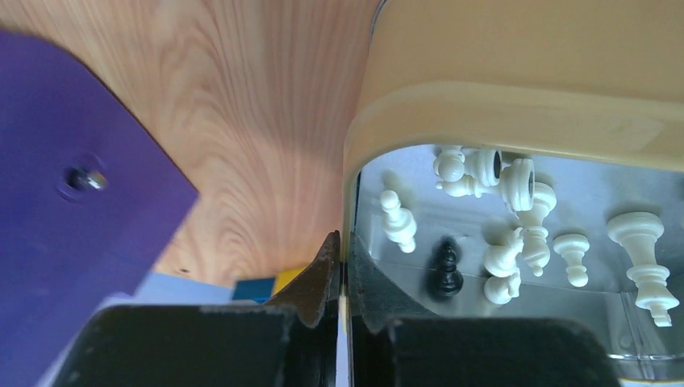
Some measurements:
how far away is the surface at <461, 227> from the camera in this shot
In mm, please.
177
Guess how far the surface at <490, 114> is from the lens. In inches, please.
2.8
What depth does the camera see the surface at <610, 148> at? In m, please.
0.068
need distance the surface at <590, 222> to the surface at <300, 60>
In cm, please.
14.5
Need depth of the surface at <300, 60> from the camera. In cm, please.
11.7
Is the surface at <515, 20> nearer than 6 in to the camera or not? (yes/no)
yes
